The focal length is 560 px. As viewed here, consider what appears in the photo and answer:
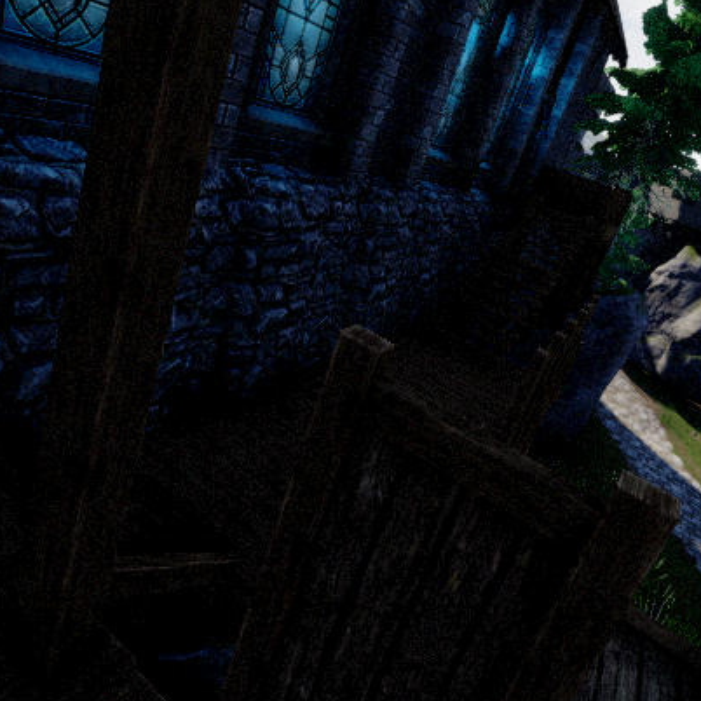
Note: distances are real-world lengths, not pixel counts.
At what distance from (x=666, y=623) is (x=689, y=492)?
8.56 m

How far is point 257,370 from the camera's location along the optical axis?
7.69 meters

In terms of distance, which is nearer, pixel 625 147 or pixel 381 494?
pixel 381 494

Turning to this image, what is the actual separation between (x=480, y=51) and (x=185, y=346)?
8760 mm

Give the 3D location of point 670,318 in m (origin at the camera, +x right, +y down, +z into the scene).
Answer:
(18.85, -2.00, 31.84)

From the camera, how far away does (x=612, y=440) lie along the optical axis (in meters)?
22.4

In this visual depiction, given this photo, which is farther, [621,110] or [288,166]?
[621,110]

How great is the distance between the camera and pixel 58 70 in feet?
14.6

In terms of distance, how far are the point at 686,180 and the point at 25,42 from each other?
68.6 ft

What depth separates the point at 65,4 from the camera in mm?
4408

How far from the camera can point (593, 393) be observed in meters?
20.0

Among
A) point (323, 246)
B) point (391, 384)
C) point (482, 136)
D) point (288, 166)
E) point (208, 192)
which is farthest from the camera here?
point (482, 136)

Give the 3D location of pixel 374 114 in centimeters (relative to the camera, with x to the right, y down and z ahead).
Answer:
(34, -350, 787)

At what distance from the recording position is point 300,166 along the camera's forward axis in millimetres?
7795

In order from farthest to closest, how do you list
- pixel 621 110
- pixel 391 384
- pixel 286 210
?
pixel 621 110, pixel 286 210, pixel 391 384

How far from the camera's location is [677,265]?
32502 millimetres

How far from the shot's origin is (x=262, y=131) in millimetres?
6596

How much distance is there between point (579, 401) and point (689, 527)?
202 inches

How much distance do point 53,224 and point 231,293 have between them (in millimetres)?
2592

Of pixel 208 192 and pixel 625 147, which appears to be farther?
pixel 625 147

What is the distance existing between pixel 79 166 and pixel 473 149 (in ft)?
30.4

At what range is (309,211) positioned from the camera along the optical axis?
747cm

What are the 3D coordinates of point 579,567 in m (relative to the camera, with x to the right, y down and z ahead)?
(0.65, 0.60, 1.62)
